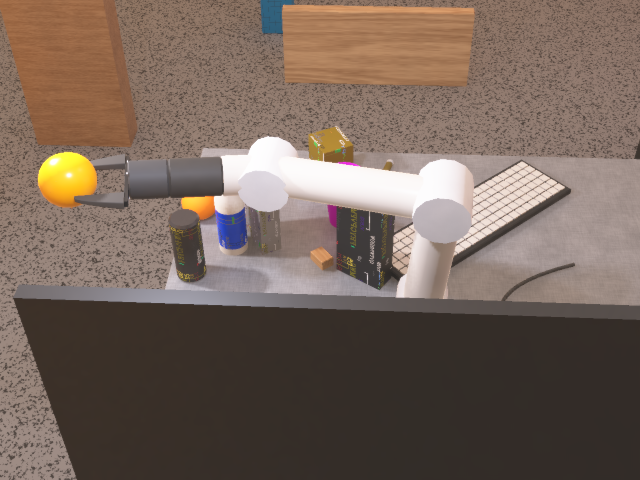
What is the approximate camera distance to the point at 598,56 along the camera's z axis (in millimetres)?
3688

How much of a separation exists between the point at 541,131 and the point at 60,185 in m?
2.398

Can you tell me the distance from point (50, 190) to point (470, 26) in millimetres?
2429

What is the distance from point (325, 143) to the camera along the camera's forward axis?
1731 mm

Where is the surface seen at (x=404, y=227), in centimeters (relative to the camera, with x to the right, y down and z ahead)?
(16.0, -2.4, 164.9)

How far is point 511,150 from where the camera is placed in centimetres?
319.4

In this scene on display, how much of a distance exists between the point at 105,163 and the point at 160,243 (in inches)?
60.43

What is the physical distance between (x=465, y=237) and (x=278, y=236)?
1.140 ft

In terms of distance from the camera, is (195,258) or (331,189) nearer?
(331,189)

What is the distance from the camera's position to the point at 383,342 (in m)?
0.919

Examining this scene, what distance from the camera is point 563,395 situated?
3.149 ft

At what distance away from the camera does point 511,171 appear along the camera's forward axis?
5.805ft

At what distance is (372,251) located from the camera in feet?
4.904

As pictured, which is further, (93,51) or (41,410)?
(93,51)

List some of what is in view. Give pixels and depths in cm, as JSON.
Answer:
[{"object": "box", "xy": [365, 245], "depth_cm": 149.7}, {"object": "block", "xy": [322, 258], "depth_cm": 157.7}]

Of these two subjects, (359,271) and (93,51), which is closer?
(359,271)

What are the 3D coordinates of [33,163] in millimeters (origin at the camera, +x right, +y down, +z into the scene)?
(-1042, -278, 3168)

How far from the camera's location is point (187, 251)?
1.510 m
